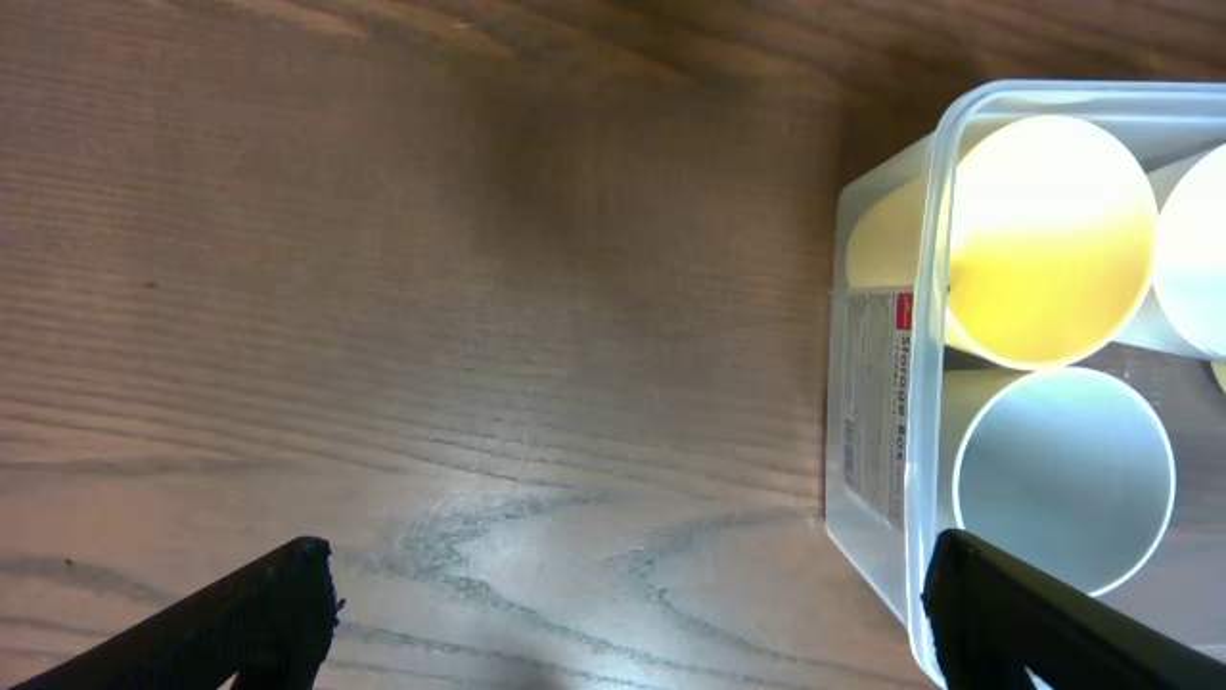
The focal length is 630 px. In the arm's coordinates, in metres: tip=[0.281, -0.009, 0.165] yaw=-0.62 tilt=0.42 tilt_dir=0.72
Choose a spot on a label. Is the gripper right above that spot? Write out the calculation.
Label: at (874, 328)
Going straight down, the gripper lands at: (575, 405)
Offset right in the picture ≈ 0.107 m
Offset up in the picture ≈ 0.034 m
Picture right, in the arm's axes = (cos(yaw), sin(yaw)) = (cos(-0.62), sin(-0.62)) = (0.814, -0.581)
Picture up, in the arm's axes = (-sin(yaw), cos(yaw)) = (0.581, 0.814)
Move = offset right · picture right + offset up · picture up = 0.107 · (0.814, -0.581) + 0.034 · (0.581, 0.814) = (0.107, -0.034) m
New position = tip + move = (0.281, -0.009) + (0.107, -0.034) = (0.388, -0.043) m
Length of the move = √(0.107² + (-0.034)²) = 0.112 m
Lined up (within 0.02 m)? 0.112 ≥ 0.02, so no
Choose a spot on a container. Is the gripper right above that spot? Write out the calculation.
Container: at (891, 361)
Going straight down, the gripper lands at: (575, 405)
Offset right in the picture ≈ 0.102 m
Offset up in the picture ≈ 0.024 m
Picture right, in the arm's axes = (cos(yaw), sin(yaw)) = (cos(-0.62), sin(-0.62)) = (0.814, -0.581)
Picture up, in the arm's axes = (-sin(yaw), cos(yaw)) = (0.581, 0.814)
Move = offset right · picture right + offset up · picture up = 0.102 · (0.814, -0.581) + 0.024 · (0.581, 0.814) = (0.097, -0.040) m
New position = tip + move = (0.281, -0.009) + (0.097, -0.040) = (0.378, -0.049) m
Length of the move = √(0.097² + (-0.040)²) = 0.105 m
Lined up (within 0.02 m)? 0.105 ≥ 0.02, so no
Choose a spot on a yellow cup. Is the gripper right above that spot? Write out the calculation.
Yellow cup: at (1054, 219)
Going straight down, the gripper lands at: (575, 405)
Offset right in the picture ≈ 0.166 m
Offset up in the picture ≈ 0.074 m
Picture right, in the arm's axes = (cos(yaw), sin(yaw)) = (cos(-0.62), sin(-0.62)) = (0.814, -0.581)
Picture up, in the arm's axes = (-sin(yaw), cos(yaw)) = (0.581, 0.814)
Move = offset right · picture right + offset up · picture up = 0.166 · (0.814, -0.581) + 0.074 · (0.581, 0.814) = (0.178, -0.036) m
New position = tip + move = (0.281, -0.009) + (0.178, -0.036) = (0.459, -0.045) m
Length of the move = √(0.178² + (-0.036)²) = 0.182 m
Lined up (within 0.02 m)? 0.182 ≥ 0.02, so no
